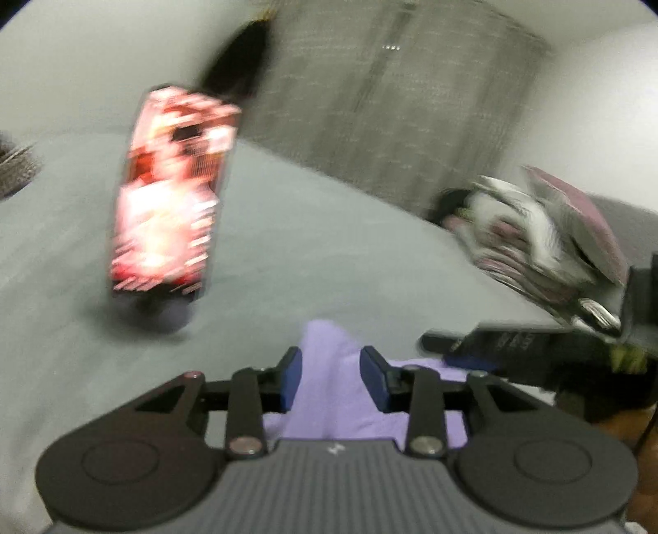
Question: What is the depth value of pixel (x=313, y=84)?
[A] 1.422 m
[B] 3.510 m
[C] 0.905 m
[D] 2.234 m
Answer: D

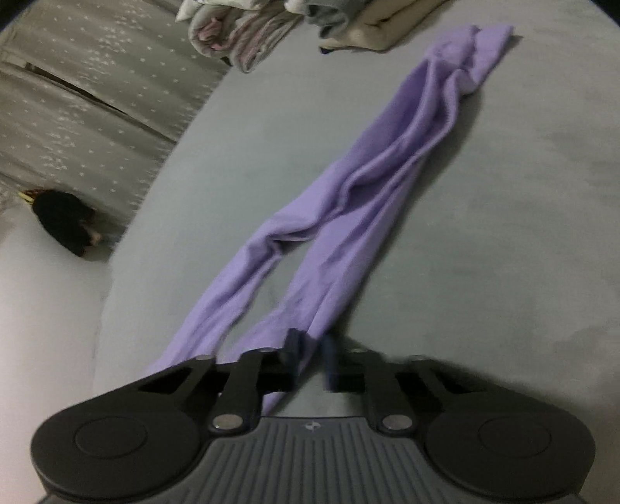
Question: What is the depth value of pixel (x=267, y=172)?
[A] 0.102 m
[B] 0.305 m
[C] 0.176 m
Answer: B

